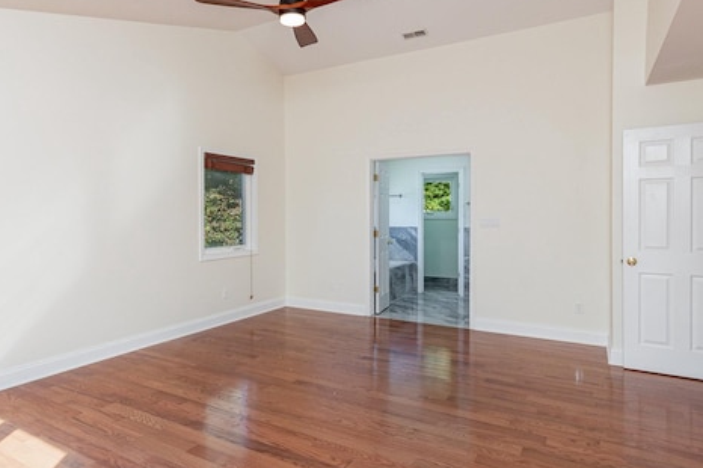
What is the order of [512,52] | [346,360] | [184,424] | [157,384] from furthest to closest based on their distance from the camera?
[512,52]
[346,360]
[157,384]
[184,424]

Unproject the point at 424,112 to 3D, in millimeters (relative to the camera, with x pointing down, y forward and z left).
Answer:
(-1451, 5671, -852)

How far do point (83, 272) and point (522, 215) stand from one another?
4.41 metres

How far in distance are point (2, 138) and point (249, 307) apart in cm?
334

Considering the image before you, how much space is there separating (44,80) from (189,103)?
5.13 ft

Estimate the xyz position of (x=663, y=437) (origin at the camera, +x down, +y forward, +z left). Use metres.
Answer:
(1.19, 2.96, -1.81)

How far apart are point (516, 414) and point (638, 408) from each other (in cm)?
86

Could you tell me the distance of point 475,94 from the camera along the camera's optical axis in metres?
5.39

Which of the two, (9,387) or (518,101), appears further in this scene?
(518,101)

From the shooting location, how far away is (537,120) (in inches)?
201

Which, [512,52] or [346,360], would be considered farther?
[512,52]

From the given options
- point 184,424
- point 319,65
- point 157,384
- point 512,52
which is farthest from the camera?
point 319,65

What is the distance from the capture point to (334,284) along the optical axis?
6.31 m

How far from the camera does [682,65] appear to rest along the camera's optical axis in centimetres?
364

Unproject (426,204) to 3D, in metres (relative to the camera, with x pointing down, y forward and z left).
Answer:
(-0.58, 9.26, -1.41)

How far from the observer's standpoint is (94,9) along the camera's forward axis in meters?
3.72

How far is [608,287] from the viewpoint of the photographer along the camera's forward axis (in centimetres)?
484

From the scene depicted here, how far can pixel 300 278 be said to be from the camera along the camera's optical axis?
6.52 meters

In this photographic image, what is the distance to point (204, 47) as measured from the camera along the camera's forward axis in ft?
16.8

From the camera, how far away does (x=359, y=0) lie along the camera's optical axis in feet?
15.9

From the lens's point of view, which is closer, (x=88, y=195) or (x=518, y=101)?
(x=88, y=195)

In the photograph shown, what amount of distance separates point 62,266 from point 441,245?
6.83m

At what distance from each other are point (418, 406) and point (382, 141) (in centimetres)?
353
